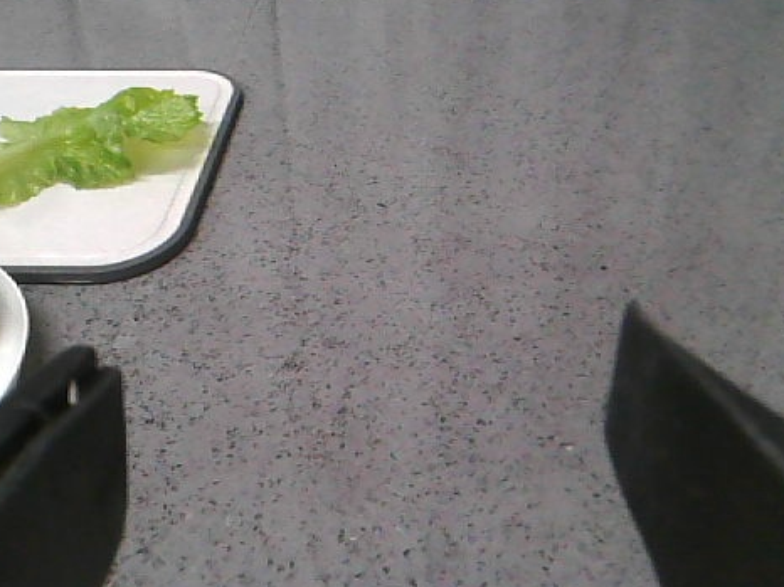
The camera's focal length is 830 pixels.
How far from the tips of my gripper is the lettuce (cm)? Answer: About 42.1 cm.
